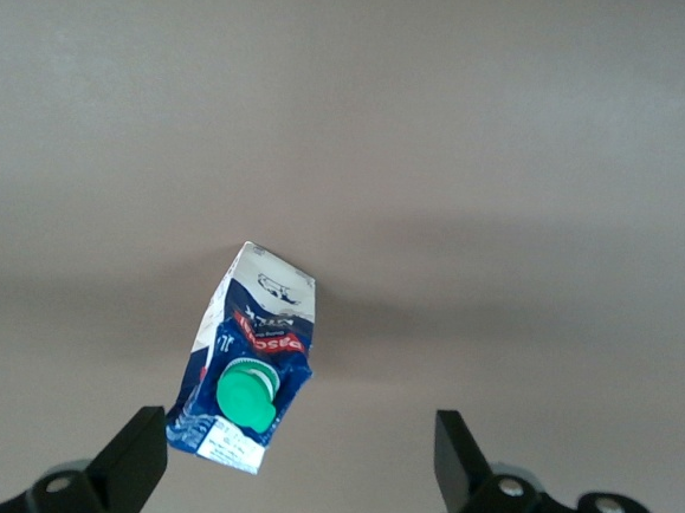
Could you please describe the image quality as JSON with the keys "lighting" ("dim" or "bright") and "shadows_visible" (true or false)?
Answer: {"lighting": "dim", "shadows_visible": true}
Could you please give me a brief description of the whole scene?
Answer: A blue and white carton with a green cap and a red label rests on a plain greyish-beige surface. Two black gripper fingers reach in from the bottom corners, and soft shadows fall across the surface.
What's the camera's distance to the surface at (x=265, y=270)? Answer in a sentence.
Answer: The surface at (x=265, y=270) has a depth from the camera of 385mm.
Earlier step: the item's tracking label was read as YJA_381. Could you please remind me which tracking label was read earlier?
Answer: It was YJA_381.
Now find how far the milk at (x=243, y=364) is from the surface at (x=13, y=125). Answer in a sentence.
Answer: Going straight from the surface at (x=13, y=125) to the milk at (x=243, y=364) covers 315mm.
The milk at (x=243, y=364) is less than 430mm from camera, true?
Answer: yes
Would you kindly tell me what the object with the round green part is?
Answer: It is a drink carton, most likely milk, with a green screw cap.
